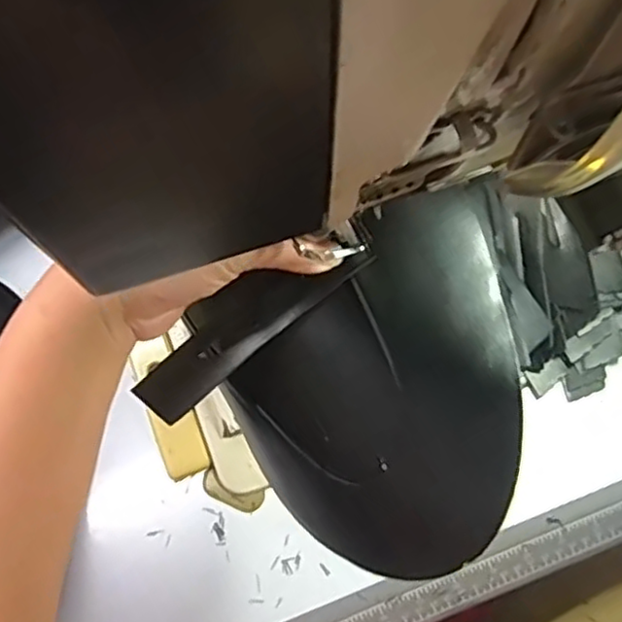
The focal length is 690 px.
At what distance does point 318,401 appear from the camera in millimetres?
310

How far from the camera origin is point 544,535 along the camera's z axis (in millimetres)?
434

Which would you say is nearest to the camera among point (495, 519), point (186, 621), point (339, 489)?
point (495, 519)

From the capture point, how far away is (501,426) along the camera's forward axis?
0.914 ft

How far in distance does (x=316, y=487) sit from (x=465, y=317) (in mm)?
108

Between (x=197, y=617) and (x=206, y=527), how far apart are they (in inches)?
2.14

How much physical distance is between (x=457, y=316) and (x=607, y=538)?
0.832ft

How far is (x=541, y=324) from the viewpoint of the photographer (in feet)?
1.47

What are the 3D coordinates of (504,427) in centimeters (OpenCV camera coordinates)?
(7.9, 4.8, 27.8)

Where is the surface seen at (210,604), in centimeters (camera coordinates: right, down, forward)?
(-6.3, 18.5, 42.7)

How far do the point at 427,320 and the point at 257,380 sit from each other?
0.09 metres

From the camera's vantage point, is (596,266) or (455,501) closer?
(455,501)

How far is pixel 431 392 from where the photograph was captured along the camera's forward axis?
290 mm

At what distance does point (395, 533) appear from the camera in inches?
11.71

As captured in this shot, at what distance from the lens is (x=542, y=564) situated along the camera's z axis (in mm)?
436

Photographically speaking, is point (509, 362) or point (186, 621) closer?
point (509, 362)

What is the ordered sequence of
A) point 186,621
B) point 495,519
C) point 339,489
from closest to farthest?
point 495,519, point 339,489, point 186,621

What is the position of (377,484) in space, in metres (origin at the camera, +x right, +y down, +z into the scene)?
(0.029, 0.077, 0.298)

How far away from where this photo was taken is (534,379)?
46.0cm

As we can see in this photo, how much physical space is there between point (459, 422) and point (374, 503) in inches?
2.09

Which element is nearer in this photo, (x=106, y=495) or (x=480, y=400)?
(x=480, y=400)

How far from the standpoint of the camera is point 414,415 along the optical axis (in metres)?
0.29

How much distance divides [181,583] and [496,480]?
0.800ft
